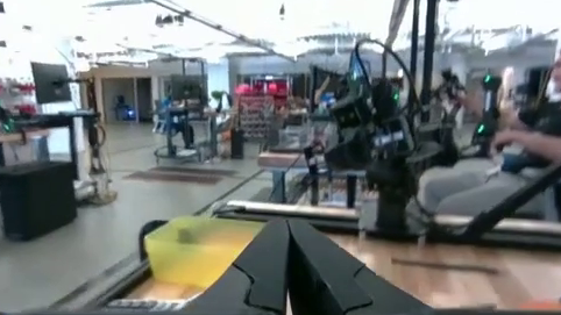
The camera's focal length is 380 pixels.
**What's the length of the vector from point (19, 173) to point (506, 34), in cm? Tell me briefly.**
Somewhere around 496 centimetres.

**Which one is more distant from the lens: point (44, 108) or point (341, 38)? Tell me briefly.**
I think point (341, 38).

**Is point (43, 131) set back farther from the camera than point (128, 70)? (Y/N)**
N

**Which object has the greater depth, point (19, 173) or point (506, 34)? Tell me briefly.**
Looks like point (506, 34).

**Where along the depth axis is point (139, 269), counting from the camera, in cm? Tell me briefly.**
I'd say 56 centimetres.

